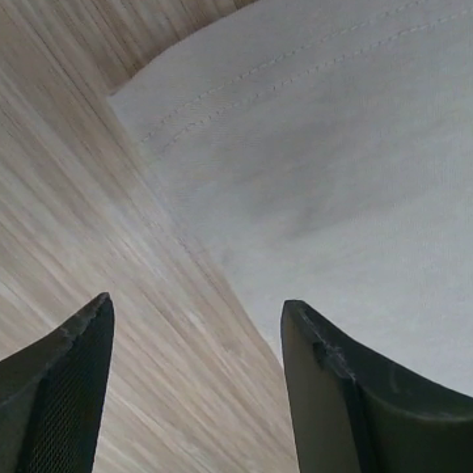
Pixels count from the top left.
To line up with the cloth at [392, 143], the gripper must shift right.
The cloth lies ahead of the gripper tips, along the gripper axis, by 1.6 inches.
